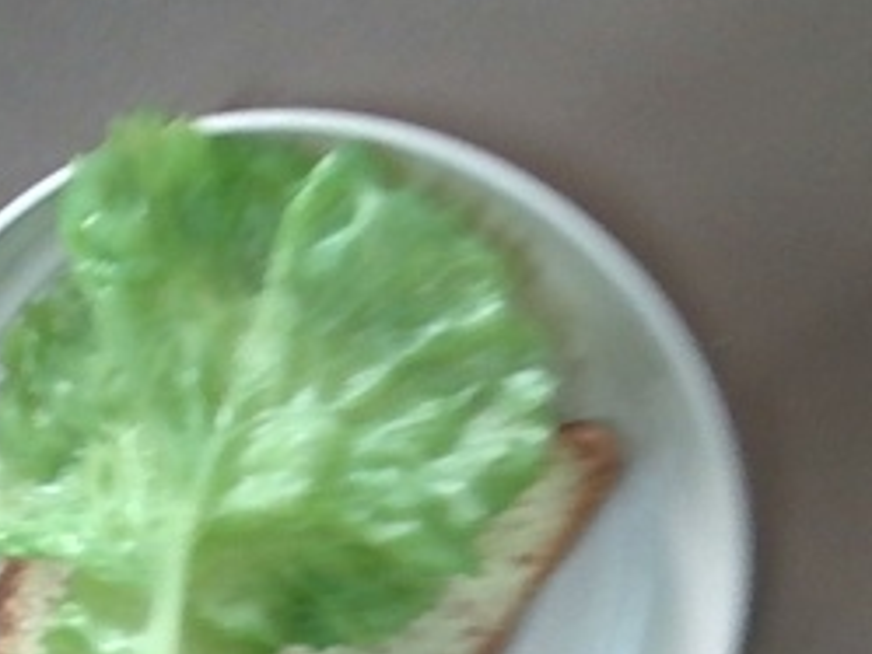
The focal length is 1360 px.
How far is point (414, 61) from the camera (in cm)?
29.7
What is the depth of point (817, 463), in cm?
30.4
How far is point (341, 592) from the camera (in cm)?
28.7
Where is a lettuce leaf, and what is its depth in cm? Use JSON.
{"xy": [274, 396], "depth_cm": 27.6}
